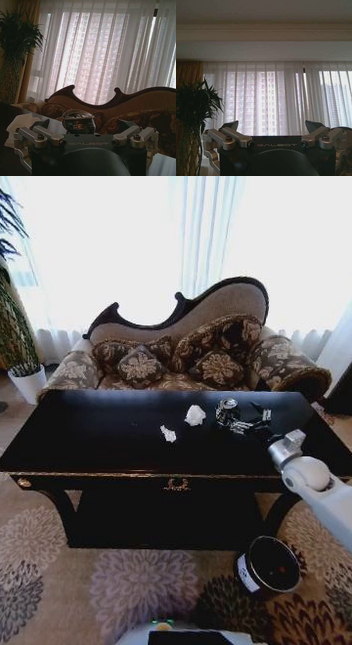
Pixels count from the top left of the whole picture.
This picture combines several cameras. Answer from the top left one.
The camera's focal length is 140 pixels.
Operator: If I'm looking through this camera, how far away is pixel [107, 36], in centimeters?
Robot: It's 230.8 centimeters away.
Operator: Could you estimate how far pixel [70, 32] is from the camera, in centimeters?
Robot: I'd say 247.1 centimeters.
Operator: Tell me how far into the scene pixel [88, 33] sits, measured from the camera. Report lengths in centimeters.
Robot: Its depth is about 238.9 centimeters.
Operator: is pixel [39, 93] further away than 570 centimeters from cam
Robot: no
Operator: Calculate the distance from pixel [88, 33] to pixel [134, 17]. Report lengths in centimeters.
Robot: It's about 73.7 centimeters.
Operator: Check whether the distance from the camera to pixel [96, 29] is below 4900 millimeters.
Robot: yes
